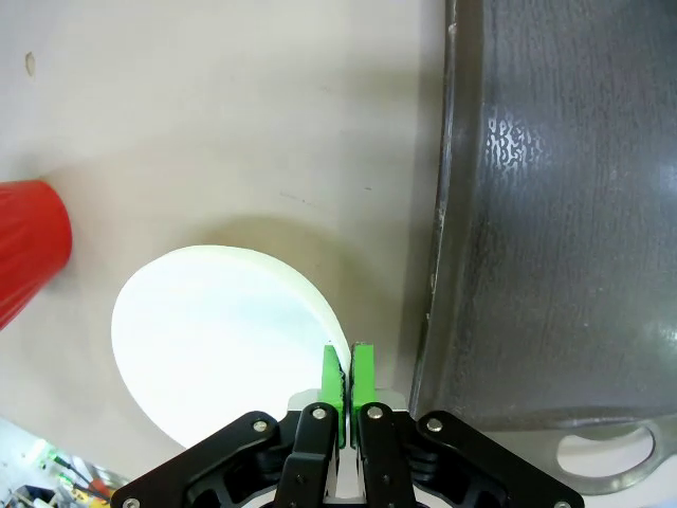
[request] Taking depth into account, what's the distance between the spot at pixel x=527, y=436 and the spot at pixel x=182, y=223? Measure in cm. Digits only.
[reply] 22.9
[request] distance from the spot at pixel x=232, y=194 to the spot at pixel x=86, y=348? Measure in cm. Digits only.
[reply] 16.7
[request] Please verify whether the lens is less than 7 centimetres from the spot at pixel x=232, y=194. Reply YES or NO.
[reply] NO
[request] The spot at pixel x=183, y=324 vs the spot at pixel x=86, y=348, which is nearer the lens?
[reply] spot at pixel x=183, y=324
